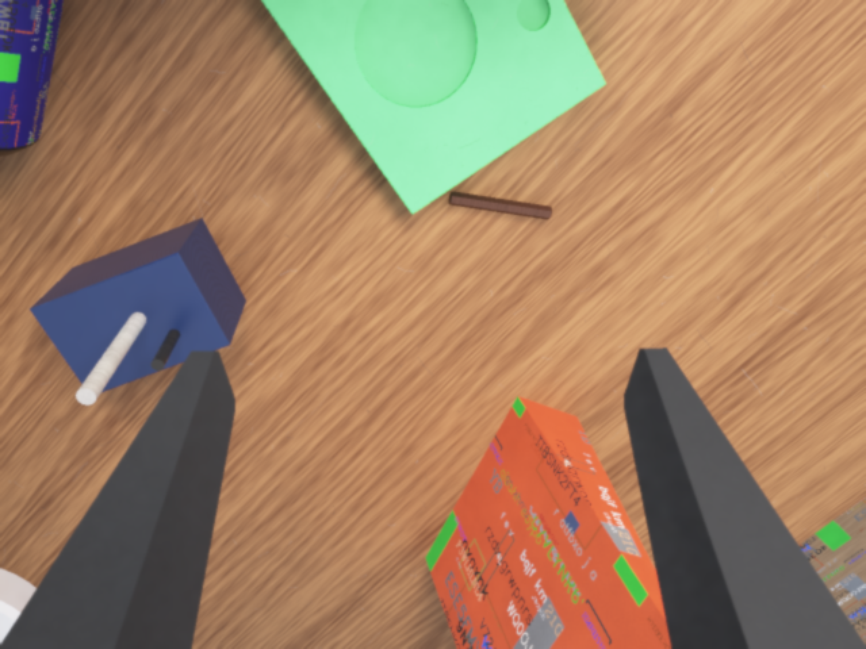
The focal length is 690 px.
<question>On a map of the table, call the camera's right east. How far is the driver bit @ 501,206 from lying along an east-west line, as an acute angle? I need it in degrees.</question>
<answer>10 degrees</answer>
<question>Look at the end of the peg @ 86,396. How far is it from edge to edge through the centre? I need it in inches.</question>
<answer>0.2in</answer>
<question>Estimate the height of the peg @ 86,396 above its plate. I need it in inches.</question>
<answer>2.2in</answer>
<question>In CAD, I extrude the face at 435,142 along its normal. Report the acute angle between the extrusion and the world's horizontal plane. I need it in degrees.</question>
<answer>90 degrees</answer>
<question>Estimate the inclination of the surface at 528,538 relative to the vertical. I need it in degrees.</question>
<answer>12 degrees</answer>
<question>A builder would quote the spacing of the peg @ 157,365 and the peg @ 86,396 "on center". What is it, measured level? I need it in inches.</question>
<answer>0.5in</answer>
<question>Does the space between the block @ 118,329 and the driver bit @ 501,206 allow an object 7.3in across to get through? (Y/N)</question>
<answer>N</answer>
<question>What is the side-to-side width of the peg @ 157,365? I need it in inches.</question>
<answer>0.2in</answer>
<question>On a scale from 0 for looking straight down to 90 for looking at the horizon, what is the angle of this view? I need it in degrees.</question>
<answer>26 degrees</answer>
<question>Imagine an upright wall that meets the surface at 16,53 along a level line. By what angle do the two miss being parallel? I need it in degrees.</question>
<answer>24 degrees</answer>
